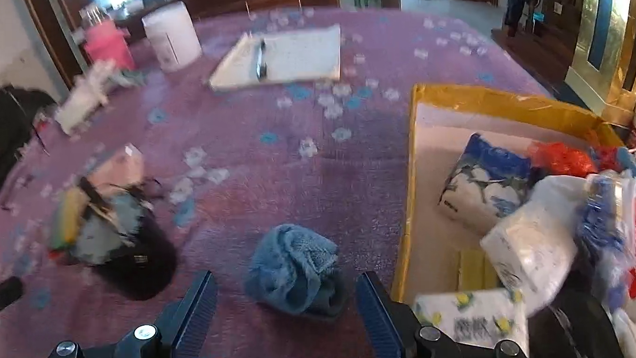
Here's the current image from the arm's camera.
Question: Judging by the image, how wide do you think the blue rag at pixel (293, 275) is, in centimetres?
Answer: 5.3 cm

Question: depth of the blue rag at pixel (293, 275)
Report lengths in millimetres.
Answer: 133 mm

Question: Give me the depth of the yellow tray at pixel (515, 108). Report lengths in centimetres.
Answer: 18.7 cm

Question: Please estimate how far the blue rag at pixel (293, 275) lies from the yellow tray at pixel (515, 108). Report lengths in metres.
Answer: 0.241 m

